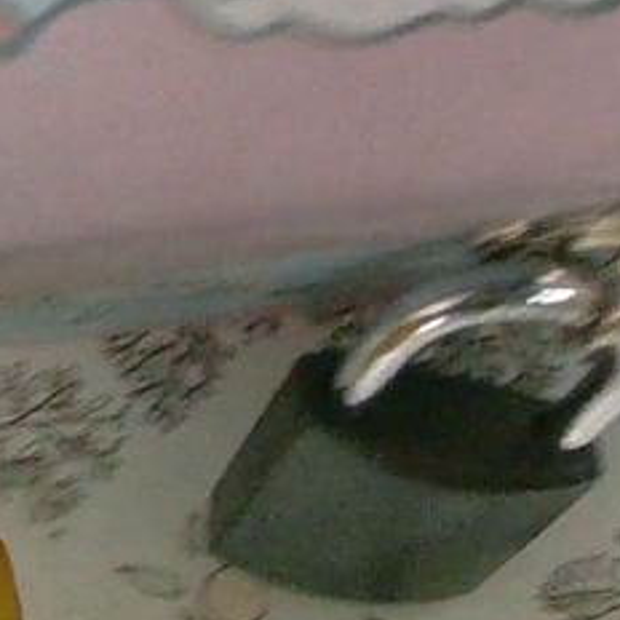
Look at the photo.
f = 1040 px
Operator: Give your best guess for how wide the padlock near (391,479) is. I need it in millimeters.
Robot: 33 millimeters
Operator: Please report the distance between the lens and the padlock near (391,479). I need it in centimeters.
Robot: 10.4 centimeters
